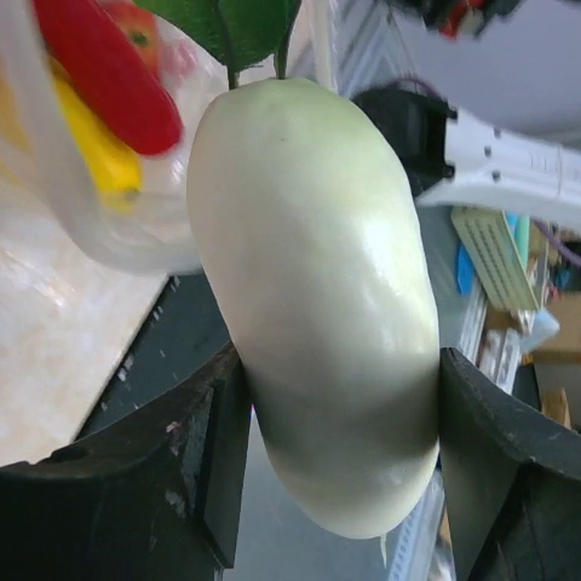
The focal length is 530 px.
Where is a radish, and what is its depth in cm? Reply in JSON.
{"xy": [329, 279], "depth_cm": 11.2}
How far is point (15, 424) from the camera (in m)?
0.283
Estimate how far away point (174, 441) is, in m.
0.080
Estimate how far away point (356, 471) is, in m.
0.129
